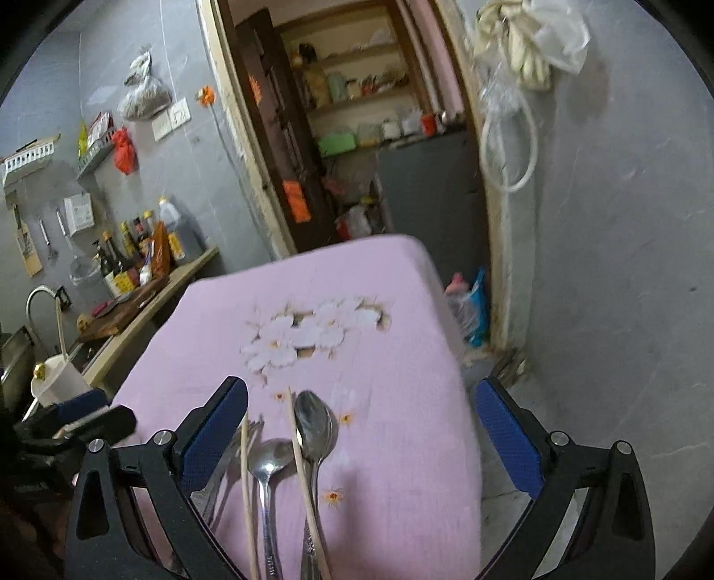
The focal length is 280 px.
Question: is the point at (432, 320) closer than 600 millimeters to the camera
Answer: Yes

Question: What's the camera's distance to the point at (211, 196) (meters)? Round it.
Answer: 0.76

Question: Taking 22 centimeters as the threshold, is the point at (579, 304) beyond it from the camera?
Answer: Yes

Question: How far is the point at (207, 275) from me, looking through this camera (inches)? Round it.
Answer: 36

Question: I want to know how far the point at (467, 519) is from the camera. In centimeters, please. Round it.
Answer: 11

